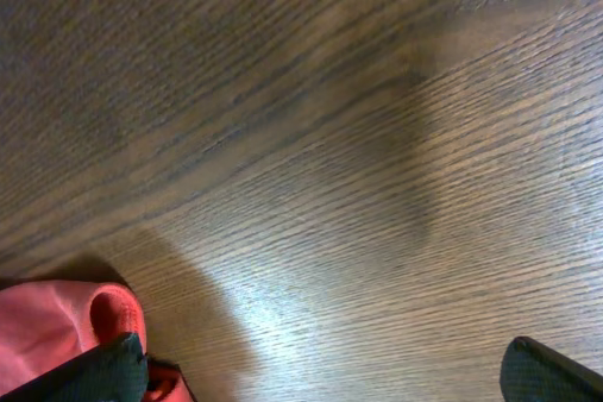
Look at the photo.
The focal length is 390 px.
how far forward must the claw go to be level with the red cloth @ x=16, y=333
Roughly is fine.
Approximately 3 in.

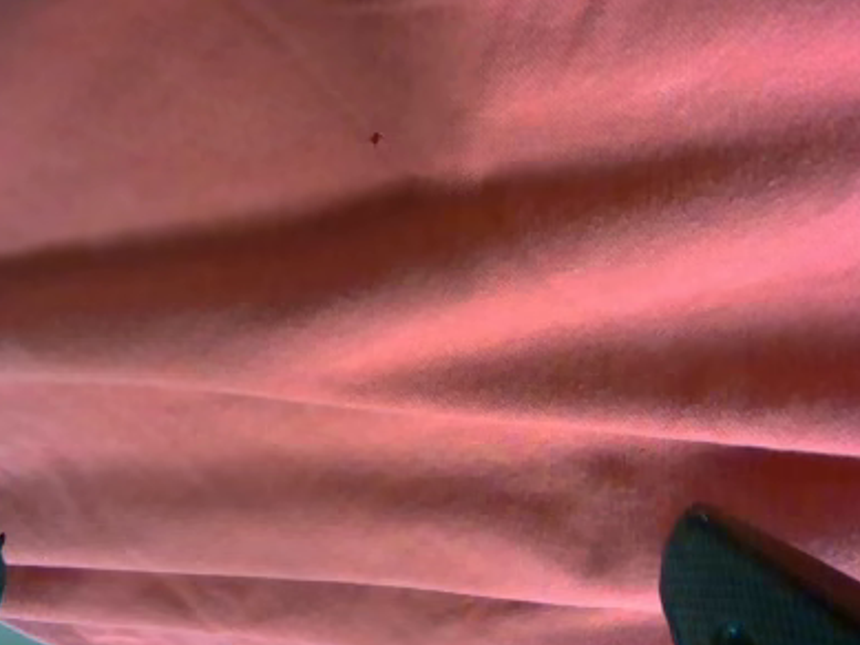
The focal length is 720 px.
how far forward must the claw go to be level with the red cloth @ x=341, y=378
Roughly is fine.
Approximately 3 in.

